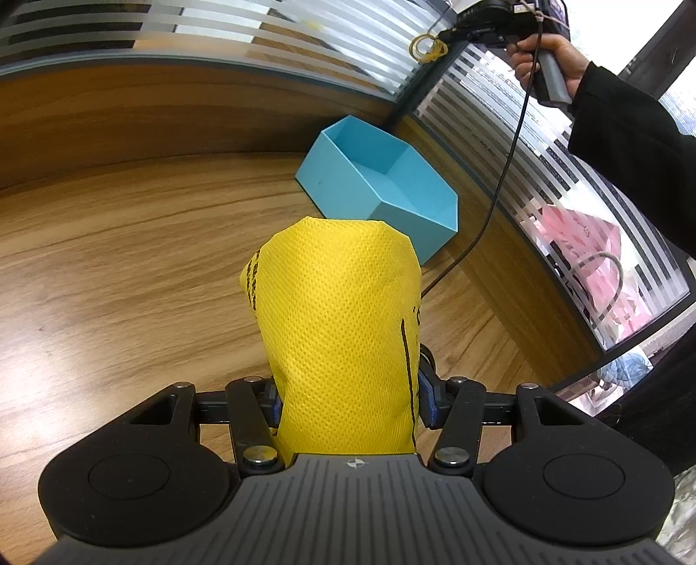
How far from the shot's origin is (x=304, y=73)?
0.377 metres

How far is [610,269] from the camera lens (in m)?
0.427

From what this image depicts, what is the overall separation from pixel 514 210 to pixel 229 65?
490mm

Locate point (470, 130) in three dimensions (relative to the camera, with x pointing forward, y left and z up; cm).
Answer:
(51.4, -20.6, 27.7)

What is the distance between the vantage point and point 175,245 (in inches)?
11.68

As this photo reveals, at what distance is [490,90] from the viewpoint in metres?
0.469

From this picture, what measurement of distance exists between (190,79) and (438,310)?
44.9 centimetres

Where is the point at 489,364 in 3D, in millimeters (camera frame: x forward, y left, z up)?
(463, -206, -124)

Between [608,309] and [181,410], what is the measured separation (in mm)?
608

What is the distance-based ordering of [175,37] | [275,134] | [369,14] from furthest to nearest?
[275,134], [369,14], [175,37]

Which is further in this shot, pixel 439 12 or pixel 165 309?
pixel 439 12

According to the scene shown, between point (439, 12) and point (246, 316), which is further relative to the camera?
point (439, 12)

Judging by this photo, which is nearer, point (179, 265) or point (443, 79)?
point (179, 265)

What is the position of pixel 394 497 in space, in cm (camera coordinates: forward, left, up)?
(5.2, -0.7, -4.0)

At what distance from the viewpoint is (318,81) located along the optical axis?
0.401 meters

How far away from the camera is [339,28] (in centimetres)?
33.6

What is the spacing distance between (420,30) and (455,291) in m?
0.447

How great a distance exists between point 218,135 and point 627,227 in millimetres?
641

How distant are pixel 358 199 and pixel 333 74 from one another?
210mm

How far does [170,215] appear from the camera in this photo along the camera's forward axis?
313 millimetres

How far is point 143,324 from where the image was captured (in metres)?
0.234

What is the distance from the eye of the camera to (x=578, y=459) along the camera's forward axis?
5.2 centimetres

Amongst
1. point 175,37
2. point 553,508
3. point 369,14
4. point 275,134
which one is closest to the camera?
point 553,508
